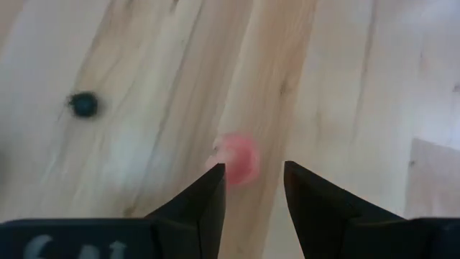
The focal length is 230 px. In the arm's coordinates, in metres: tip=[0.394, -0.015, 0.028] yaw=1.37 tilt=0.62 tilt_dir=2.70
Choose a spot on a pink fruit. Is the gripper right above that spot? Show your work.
Pink fruit: pixel (238, 160)
Where the gripper would land: (240, 176)
Offset right in the picture ≈ -0.002 m
Offset up in the picture ≈ 0.010 m
Picture right, in the arm's axes = (cos(yaw), sin(yaw)) = (cos(1.37), sin(1.37)) = (0.199, 0.980)
Picture up, in the arm's axes = (-sin(yaw), cos(yaw)) = (-0.980, 0.199)
Move = offset right · picture right + offset up · picture up = -0.002 · (0.199, 0.980) + 0.010 · (-0.980, 0.199) = (-0.010, 0.000) m
Target = tip + move = (0.394, -0.015) + (-0.010, 0.000) = (0.384, -0.015) m
Distance to move = √((-0.010)² + 0.000²) = 0.010 m
Lined up (within 0.02 m)? 0.010 < 0.02, so yes
